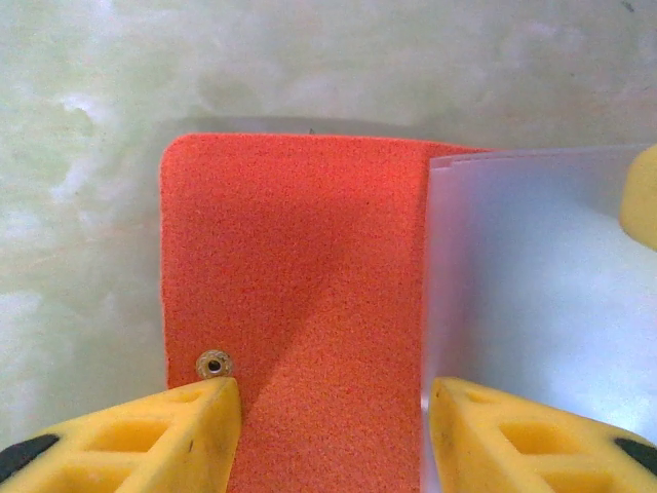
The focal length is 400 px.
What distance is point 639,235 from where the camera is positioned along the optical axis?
0.221 feet

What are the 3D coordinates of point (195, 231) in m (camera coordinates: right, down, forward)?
(-0.030, -0.003, 0.091)

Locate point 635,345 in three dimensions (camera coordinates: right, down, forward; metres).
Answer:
(0.082, 0.026, 0.106)

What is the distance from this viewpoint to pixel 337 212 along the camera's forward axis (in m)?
0.094

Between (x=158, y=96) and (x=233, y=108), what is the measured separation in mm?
17

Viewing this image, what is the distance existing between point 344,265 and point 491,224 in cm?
3.8

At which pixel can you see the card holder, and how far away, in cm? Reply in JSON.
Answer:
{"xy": [299, 258], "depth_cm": 9.3}

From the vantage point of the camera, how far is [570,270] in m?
0.102

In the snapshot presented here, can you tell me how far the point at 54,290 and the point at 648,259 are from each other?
0.146 meters

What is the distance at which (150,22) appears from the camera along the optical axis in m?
0.092

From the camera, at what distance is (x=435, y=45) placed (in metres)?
0.106

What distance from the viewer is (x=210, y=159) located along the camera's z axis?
9.1 cm

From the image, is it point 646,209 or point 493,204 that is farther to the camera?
point 493,204

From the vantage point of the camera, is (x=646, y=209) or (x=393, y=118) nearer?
(x=646, y=209)

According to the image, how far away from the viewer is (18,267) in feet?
0.287

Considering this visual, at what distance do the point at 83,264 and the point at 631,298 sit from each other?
0.446ft

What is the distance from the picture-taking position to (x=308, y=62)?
9.9 centimetres

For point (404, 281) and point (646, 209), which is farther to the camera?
point (404, 281)
